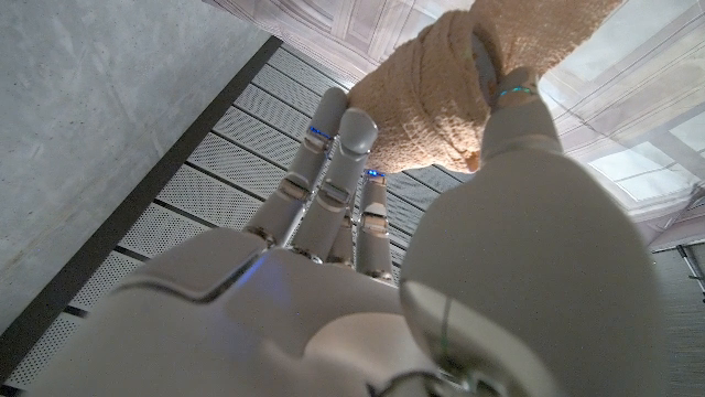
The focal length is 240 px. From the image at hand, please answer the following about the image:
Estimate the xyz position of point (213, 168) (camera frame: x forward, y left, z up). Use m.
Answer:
(1.129, 0.664, 0.166)

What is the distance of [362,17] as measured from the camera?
1.716 ft

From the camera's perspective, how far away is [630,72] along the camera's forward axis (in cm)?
44.6

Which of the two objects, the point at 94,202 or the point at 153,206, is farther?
the point at 153,206

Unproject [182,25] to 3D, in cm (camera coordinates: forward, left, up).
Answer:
(84.7, 60.4, 57.8)

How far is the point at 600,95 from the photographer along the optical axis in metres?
0.489

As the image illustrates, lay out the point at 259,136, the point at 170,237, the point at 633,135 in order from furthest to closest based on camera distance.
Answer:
the point at 259,136 → the point at 170,237 → the point at 633,135

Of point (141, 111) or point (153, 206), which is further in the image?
point (153, 206)

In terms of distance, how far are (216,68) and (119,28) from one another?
0.543 meters

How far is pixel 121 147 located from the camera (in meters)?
0.821

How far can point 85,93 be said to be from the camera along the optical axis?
0.634m

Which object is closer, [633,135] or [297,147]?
[633,135]

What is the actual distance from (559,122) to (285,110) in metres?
1.275

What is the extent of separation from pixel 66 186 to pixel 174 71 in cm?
48.3

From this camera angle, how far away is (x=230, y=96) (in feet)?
4.255

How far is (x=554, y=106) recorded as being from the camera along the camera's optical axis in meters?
0.533

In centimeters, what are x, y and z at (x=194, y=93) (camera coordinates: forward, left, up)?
(107.4, 71.3, 46.1)

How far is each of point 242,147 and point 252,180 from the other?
0.593 feet

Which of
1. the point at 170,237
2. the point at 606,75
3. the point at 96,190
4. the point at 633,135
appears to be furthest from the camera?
the point at 170,237

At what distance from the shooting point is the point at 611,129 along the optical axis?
527mm

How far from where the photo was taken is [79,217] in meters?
0.783

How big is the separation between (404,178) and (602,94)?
1129 mm

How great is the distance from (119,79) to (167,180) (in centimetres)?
41.1
